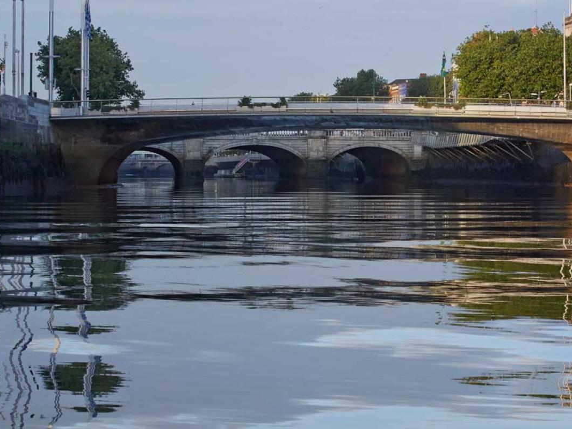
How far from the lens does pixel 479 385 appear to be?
7977 millimetres

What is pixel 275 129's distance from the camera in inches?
3132

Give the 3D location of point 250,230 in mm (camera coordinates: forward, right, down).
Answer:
(27233, -789, 347)

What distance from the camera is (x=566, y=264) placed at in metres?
17.3

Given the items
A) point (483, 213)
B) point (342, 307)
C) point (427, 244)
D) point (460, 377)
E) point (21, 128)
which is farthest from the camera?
point (21, 128)

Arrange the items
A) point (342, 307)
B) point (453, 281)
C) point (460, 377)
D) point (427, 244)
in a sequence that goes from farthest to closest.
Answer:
point (427, 244) > point (453, 281) > point (342, 307) > point (460, 377)

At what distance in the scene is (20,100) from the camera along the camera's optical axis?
70674 millimetres

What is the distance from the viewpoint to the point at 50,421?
6877 millimetres

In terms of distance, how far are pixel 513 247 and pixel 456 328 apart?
35.5 feet

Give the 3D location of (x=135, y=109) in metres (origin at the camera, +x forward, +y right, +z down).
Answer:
(75.71, -9.29, -6.47)

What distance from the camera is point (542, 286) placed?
14.2 metres

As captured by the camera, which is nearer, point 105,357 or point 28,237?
point 105,357

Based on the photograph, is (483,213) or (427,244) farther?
(483,213)

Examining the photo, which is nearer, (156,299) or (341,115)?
(156,299)

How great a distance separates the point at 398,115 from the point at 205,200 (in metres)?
20.8

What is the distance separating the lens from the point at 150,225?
2933 centimetres

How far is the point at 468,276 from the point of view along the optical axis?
50.9 ft

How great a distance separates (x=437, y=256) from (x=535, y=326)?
8.30 metres

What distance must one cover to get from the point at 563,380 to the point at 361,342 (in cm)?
208

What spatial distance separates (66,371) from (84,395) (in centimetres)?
82

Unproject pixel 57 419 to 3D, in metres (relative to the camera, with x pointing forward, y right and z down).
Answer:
(6.94, -1.29, 1.16)

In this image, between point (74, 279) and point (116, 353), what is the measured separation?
19.9 feet

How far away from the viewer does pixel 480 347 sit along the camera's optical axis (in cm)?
949
